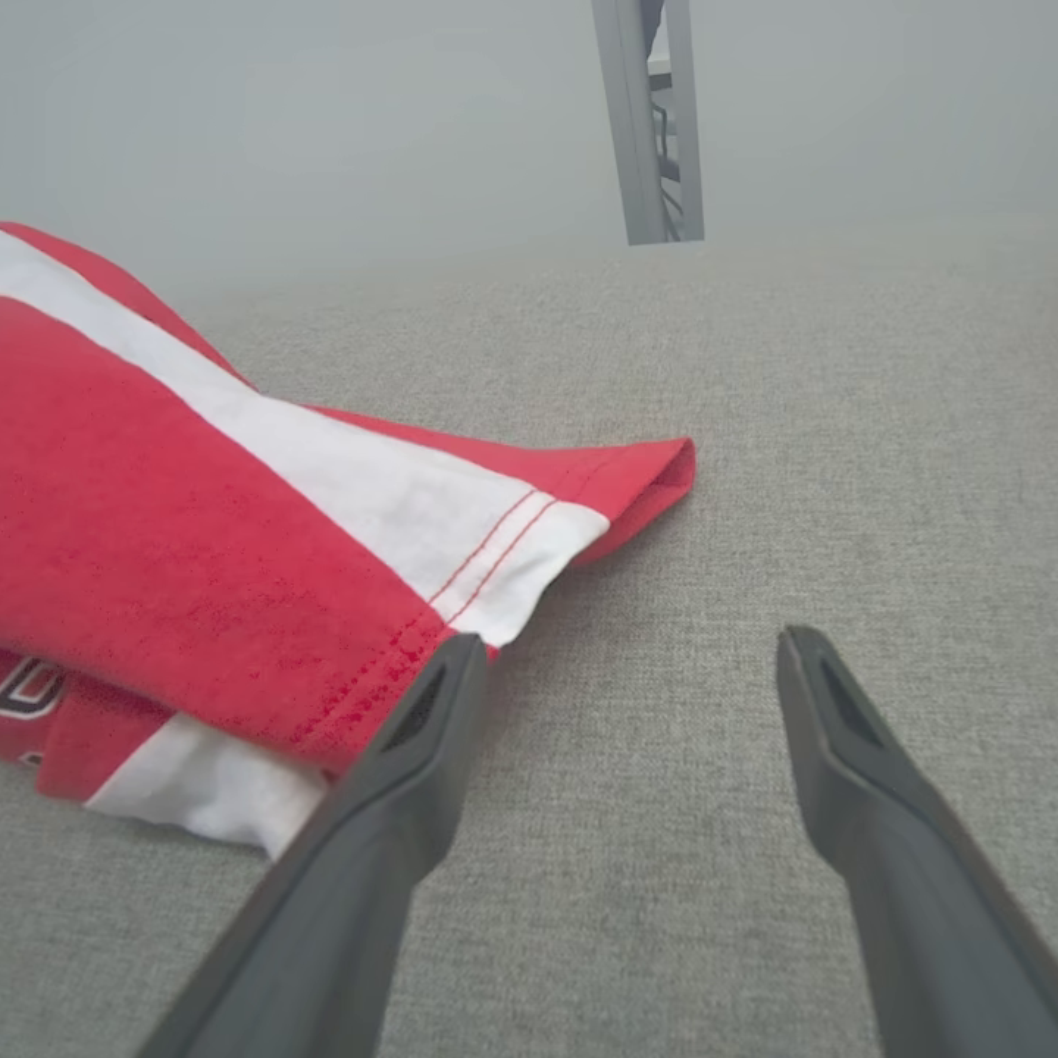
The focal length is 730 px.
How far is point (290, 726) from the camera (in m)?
0.12
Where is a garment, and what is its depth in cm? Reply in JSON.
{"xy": [155, 563], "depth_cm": 12.8}
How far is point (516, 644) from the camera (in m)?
0.17
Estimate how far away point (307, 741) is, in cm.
12.4
